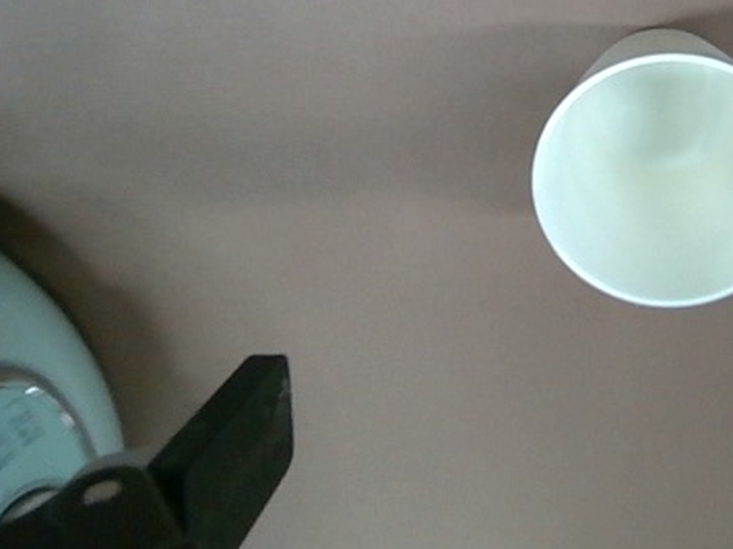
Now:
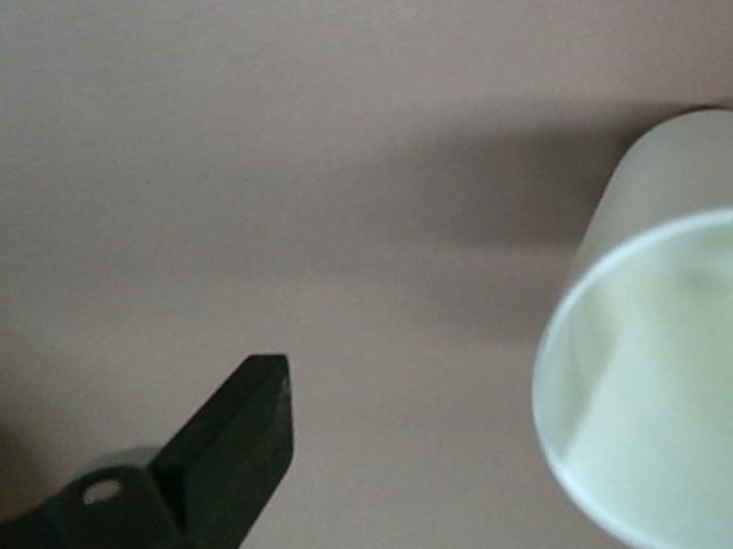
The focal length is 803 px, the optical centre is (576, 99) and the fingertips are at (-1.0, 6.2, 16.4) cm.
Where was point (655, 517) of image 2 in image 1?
[615, 280]
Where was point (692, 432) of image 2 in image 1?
[641, 240]
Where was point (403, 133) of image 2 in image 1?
[433, 53]
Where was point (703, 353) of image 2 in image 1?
[650, 198]
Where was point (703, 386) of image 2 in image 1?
[649, 216]
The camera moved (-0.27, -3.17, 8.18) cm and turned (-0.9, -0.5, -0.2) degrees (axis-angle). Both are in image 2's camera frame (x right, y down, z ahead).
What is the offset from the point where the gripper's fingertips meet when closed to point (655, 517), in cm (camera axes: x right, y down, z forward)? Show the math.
Match in image 1: (615, 280)
Lens distortion: small
With the camera's turn undone = (615, 280) rotated by (0.9, 0.5, 0.2) degrees = (621, 267)
Disparity in y = 267 - 517 = -250 px
Pixels from centre = 267 - 99 = 168 px
Depth = (focal length * move down - pixels from centre * move ahead) / disparity = (803 * (-3.17) - 168 * 8.18) / (-250) = (-2545.51 - 1374.24) / (-250) = -3919.75 / (-250) = 15.7 cm
Right of the camera = (x - centre x) * depth / focal length = (655 - 576) * 15.7 / 803 = 1.5 cm
Down from the camera = (y - centre y) * depth / focal length = (517 - 99) * 15.7 / 803 = 8.2 cm
Offset = (right, down, depth) - fingertips = (1.5, 8.2, 15.7) - (-1.0, 6.2, 16.4) = (2.5, 2.0, -0.7) cm
Between the fingers? no
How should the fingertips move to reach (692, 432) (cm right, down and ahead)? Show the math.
Match in image 1: (641, 240)
Lens distortion: small
With the camera's turn undone = (641, 240) rotated by (0.9, 0.5, 0.2) degrees = (647, 227)
Disparity in y = 227 - 432 = -205 px
Pixels from centre = 227 - 99 = 128 px
Depth = (focal length * move down - pixels from centre * move ahead) / disparity = (803 * (-3.17) - 128 * 8.18) / (-205) = (-2545.51 - 1047.04) / (-205) = -3592.55 / (-205) = 17.5 cm
Right of the camera = (x - centre x) * depth / focal length = (692 - 576) * 17.5 / 803 = 2.5 cm
Down from the camera = (y - centre y) * depth / focal length = (432 - 99) * 17.5 / 803 = 7.3 cm
Offset = (right, down, depth) - fingertips = (2.5, 7.3, 17.5) - (-1.0, 6.2, 16.4) = (3.5, 1.1, 1.1) cm
Between the fingers? maybe
